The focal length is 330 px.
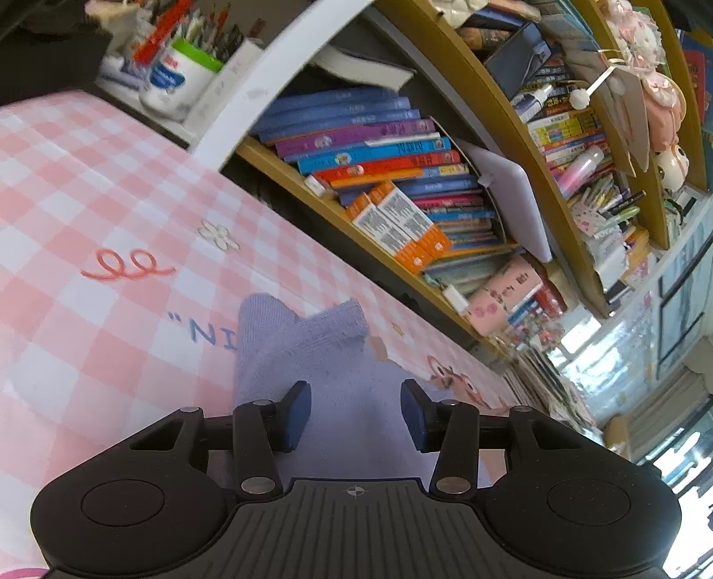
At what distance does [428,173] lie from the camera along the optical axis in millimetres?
492

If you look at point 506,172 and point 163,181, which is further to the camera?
point 506,172

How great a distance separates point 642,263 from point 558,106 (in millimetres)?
572

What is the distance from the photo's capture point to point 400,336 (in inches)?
15.91

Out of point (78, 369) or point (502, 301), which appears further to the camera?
point (502, 301)

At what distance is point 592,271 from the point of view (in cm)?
60.9

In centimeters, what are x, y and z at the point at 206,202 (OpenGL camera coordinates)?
(-13.9, 9.7, -27.4)

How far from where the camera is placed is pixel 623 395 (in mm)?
2048

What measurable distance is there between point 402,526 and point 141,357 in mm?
130

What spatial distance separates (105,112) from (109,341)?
294 mm

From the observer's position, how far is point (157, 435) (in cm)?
7.4

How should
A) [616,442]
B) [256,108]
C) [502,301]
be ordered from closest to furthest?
[256,108]
[502,301]
[616,442]

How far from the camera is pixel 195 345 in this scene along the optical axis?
157 millimetres

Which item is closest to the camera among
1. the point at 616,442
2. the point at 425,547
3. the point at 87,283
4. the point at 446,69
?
the point at 425,547

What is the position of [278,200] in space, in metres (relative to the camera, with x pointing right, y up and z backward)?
(-0.111, 0.151, -0.442)

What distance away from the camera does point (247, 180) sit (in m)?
0.40

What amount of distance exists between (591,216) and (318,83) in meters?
0.57

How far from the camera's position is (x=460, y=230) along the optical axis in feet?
1.85

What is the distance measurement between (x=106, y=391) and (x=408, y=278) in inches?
17.97

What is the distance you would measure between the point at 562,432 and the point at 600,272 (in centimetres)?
72.3

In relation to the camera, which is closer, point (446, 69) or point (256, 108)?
point (256, 108)

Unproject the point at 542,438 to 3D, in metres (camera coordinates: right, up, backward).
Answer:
(0.052, -0.037, -0.078)

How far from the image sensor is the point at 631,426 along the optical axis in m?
2.35
